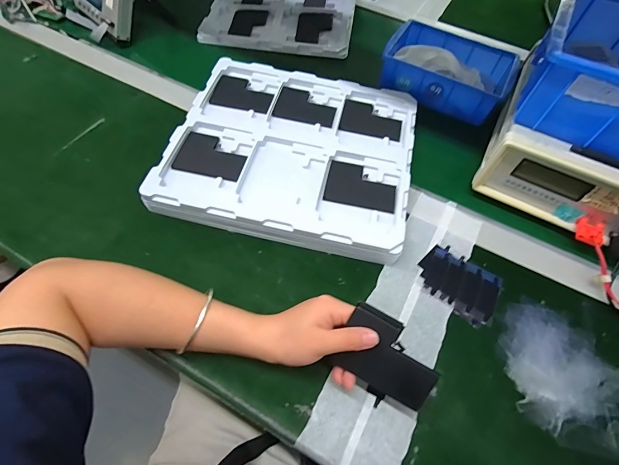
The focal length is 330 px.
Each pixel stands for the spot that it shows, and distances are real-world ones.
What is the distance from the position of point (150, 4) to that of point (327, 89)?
1.282 ft

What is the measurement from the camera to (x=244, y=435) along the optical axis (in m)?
0.47

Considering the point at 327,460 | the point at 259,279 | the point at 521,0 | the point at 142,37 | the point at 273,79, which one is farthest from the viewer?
the point at 521,0

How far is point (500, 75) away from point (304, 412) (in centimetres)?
60.1

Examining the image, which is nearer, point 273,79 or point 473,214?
point 473,214

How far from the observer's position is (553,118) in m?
0.36

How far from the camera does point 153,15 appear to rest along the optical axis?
0.61 m

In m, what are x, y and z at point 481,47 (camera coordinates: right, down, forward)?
(0.291, -0.313, 0.552)

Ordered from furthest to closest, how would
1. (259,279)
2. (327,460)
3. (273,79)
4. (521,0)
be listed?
(521,0) → (273,79) → (259,279) → (327,460)

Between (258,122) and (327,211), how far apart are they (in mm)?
173

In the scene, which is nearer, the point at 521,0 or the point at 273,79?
the point at 273,79

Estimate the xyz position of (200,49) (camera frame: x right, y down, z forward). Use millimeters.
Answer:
(-222, -372, 664)

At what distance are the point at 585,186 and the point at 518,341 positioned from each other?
0.639ft

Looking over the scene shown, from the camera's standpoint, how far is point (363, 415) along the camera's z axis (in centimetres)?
31.4

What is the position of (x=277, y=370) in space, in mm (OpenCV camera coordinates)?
(-32, 139, 328)

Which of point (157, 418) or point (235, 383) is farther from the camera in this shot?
point (157, 418)

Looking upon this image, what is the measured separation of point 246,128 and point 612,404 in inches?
20.43

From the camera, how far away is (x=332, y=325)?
0.960 feet

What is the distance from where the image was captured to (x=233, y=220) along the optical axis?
385 mm

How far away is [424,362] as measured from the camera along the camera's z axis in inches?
13.51

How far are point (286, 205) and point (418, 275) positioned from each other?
0.18 m

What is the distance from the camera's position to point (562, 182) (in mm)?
386

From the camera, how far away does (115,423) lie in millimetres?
517
